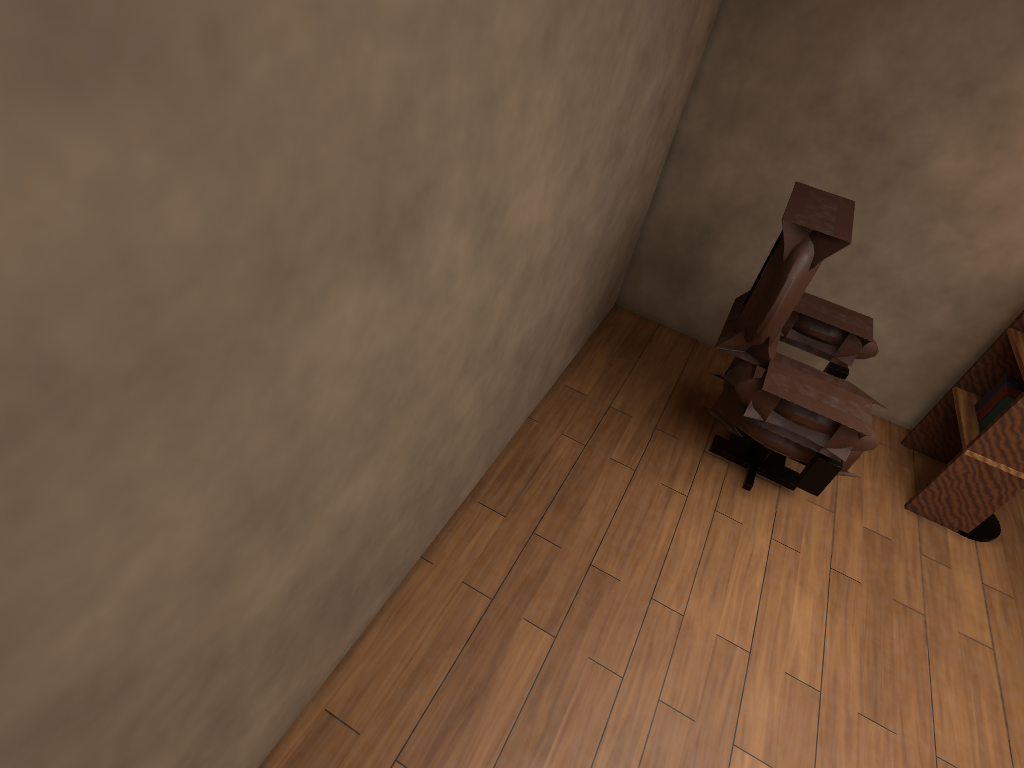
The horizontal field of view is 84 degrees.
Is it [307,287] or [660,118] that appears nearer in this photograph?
[307,287]

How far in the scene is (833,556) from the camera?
2.68 meters

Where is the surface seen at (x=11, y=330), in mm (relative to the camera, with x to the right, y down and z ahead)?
(-500, -53, 566)

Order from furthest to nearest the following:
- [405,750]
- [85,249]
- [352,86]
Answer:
[405,750] → [352,86] → [85,249]

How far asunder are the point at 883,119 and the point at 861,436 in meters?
1.66

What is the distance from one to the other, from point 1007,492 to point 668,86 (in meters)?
2.51

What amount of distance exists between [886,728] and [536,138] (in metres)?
2.44

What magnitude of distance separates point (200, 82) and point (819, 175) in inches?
126.49

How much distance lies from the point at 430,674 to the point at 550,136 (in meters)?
1.81

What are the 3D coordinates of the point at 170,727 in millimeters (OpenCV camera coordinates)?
(-700, 704, 1160)

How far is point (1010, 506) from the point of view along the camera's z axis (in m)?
3.16

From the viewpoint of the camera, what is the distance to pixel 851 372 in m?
3.51

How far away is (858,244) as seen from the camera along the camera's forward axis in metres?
3.12

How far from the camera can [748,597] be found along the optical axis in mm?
2438

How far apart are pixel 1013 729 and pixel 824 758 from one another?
2.854 feet

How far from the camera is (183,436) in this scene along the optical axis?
838 mm

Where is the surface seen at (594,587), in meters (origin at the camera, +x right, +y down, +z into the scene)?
(0.342, 0.843, 2.347)

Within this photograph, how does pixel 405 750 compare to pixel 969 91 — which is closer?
pixel 405 750

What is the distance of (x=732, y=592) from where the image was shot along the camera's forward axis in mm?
2443

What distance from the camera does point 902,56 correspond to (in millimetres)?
2622

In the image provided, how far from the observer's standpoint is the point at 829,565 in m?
2.64

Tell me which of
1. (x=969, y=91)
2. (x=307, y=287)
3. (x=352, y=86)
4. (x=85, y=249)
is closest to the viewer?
(x=85, y=249)

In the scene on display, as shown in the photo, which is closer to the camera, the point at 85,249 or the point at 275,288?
the point at 85,249
